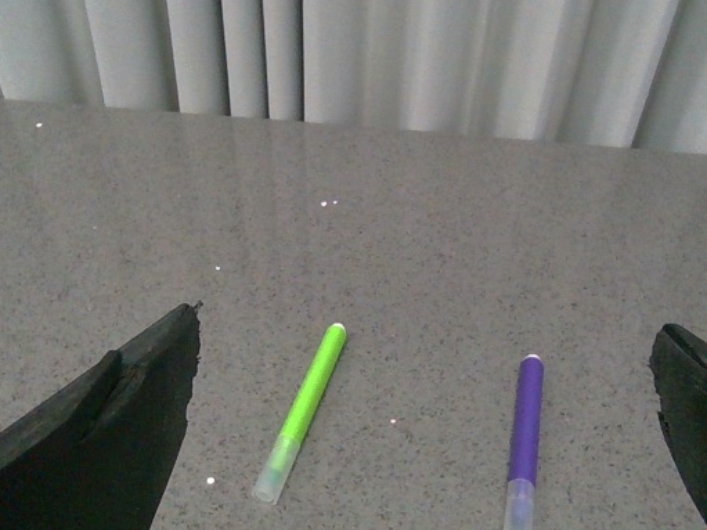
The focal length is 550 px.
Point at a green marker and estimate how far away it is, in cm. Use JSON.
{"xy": [305, 410], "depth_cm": 34.6}
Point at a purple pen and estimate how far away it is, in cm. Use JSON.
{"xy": [525, 424], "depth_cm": 34.5}
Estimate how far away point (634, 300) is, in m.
0.46
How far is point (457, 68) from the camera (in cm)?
68.0
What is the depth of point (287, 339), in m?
0.41
